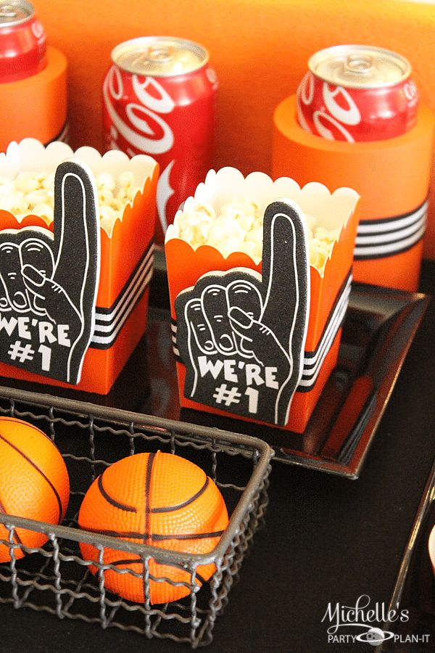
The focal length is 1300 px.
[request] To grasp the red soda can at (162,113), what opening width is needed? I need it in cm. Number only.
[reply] 6.6
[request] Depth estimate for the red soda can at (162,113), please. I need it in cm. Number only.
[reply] 74.7
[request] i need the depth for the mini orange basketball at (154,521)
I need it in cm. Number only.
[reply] 54.1
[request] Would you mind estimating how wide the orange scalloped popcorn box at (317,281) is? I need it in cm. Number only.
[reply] 9.1
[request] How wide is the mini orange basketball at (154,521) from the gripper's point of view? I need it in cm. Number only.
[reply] 6.4
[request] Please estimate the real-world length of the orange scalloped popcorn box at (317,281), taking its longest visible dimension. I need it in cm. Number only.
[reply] 12.8
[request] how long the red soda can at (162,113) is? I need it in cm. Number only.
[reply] 12.1
